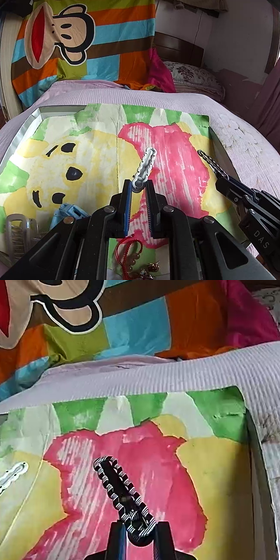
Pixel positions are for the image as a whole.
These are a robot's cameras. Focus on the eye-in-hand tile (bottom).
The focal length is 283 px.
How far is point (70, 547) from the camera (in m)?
0.19
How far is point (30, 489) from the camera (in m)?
0.24
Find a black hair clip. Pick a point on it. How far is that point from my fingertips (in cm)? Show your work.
Where the fingertips would meet: at (137, 537), depth ≈ 12.9 cm
Black hair clip: at (122, 492), depth ≈ 13.6 cm
Ahead = object depth - fingertip depth = 13.6 - 12.9 = 0.7 cm
Right of the fingertips ≈ -0.7 cm
Down from the fingertips ≈ -2.1 cm
Straight-line distance = √(ahead² + right² + down²) = √(0.7² + (-0.7)² + (-2.1)²) = 2.3 cm
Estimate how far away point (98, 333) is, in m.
1.13
